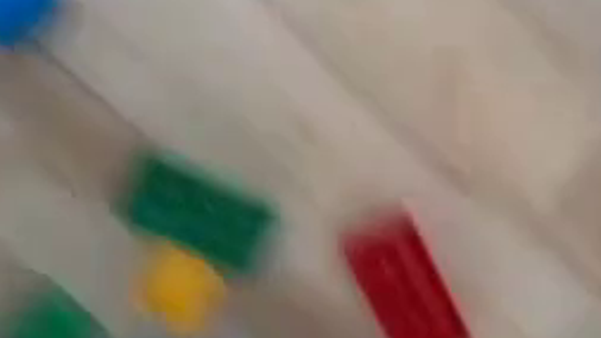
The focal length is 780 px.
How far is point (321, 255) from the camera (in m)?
0.348
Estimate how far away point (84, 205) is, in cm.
35.0
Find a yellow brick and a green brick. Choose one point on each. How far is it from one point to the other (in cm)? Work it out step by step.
Yellow brick: at (181, 293), depth ≈ 33.8 cm
Green brick: at (186, 208), depth ≈ 32.6 cm
Offset in the image plane ≈ 3.7 cm
Depth offset = 33.8 - 32.6 = 1.2 cm
Distance = √(offset in the image plane² + depth offset²) = √(3.7² + 1.2²) = 3.9 cm
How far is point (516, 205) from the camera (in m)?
0.339
